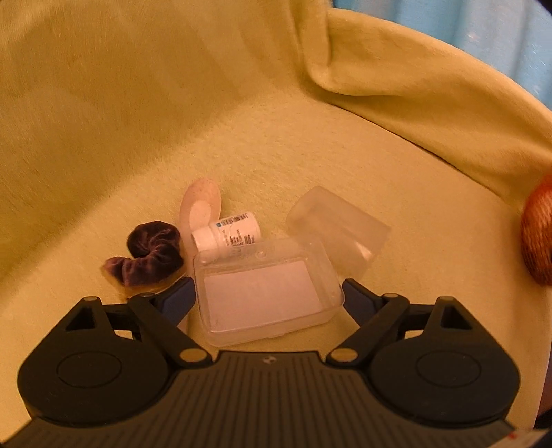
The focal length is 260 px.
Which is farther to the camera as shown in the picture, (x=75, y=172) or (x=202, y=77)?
(x=202, y=77)

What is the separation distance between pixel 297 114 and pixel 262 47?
0.362ft

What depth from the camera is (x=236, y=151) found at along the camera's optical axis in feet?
0.91

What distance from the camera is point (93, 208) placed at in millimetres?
211

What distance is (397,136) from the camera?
1.120 feet

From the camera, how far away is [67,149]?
6.46 inches

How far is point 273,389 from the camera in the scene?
49mm

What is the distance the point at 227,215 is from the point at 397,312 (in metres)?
0.17

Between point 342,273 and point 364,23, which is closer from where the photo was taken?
point 342,273

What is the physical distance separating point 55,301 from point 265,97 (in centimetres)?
36.6

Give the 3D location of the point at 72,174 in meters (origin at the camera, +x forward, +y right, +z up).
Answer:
(0.179, -0.174, 0.040)

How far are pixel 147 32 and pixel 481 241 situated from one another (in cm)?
40.1

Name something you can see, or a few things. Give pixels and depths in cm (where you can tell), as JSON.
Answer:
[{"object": "clear box", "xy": [266, 288]}, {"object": "soft yellow-green plush throw", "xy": [242, 103], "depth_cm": 33.1}]

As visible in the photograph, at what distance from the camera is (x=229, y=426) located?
0.04 meters

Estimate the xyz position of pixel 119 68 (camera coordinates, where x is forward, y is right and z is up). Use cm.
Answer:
(16.8, -12.8, 13.0)

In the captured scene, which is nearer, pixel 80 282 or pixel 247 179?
pixel 80 282

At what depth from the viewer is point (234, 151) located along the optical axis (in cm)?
27.7

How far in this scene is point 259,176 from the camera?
253 millimetres
